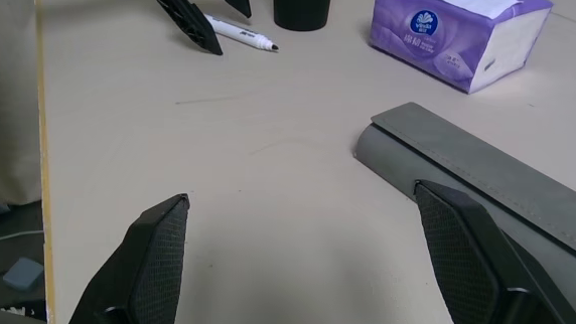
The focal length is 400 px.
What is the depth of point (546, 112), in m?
0.324
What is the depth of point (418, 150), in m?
0.231
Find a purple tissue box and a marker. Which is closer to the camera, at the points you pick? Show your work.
Purple tissue box: at (468, 30), depth ≈ 31.6 cm
Marker: at (242, 35), depth ≈ 40.9 cm
Compare the depths: 31.6 < 40.9
Closer to the camera: purple tissue box
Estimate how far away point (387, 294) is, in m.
0.199
